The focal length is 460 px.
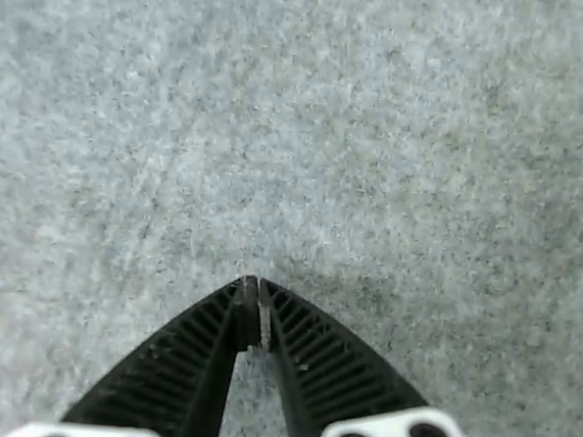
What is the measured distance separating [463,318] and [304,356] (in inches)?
2.30

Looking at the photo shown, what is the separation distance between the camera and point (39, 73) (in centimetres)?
14.0

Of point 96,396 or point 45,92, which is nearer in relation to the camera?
point 96,396

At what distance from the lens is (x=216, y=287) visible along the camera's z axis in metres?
0.134

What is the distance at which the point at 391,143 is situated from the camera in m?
0.137

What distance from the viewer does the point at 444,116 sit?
137mm

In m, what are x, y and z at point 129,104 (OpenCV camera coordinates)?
(-0.049, -0.035, 0.139)

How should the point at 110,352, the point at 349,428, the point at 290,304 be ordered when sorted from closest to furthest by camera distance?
the point at 349,428, the point at 290,304, the point at 110,352

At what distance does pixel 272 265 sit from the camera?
135 mm

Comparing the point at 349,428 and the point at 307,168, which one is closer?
the point at 349,428

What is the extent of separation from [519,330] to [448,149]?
0.178 feet

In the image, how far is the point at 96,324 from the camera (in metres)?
0.135

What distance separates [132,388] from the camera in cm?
8.6

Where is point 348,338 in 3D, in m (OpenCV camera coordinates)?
(0.012, 0.026, 0.100)

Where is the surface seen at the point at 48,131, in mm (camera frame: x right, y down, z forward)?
(-74, -27, 139)

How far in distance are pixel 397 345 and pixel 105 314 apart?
0.085 m

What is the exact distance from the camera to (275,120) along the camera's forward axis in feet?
0.452

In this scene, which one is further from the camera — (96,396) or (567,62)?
(567,62)

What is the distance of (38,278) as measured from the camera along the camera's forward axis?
5.37 inches

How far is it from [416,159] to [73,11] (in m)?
0.114

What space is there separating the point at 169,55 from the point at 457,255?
10.4 cm

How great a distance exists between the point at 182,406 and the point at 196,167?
0.242 feet

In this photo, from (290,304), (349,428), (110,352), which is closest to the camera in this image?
(349,428)
